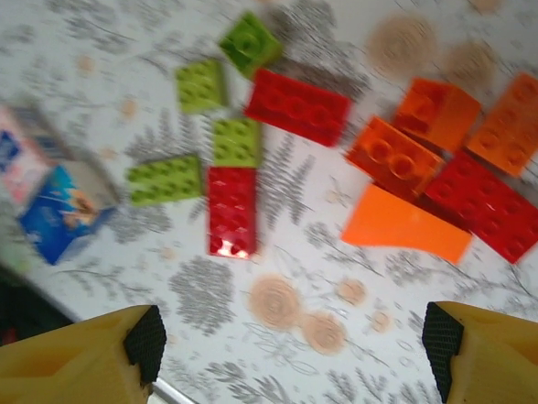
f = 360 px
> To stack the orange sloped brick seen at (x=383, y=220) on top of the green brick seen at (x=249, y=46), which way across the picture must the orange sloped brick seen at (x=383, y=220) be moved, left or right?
Left
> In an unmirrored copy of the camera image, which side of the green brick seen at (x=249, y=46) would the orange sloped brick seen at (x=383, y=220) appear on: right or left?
Right
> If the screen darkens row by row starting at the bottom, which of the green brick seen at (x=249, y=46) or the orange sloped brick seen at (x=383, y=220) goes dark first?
The orange sloped brick
